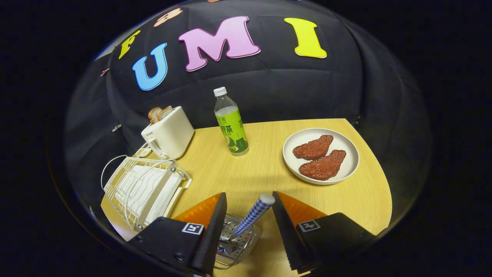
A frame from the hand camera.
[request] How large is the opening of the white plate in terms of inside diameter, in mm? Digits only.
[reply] 193
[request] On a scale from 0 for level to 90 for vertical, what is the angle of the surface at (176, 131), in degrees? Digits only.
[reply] 90
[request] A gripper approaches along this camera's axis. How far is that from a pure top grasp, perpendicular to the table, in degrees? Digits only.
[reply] 55
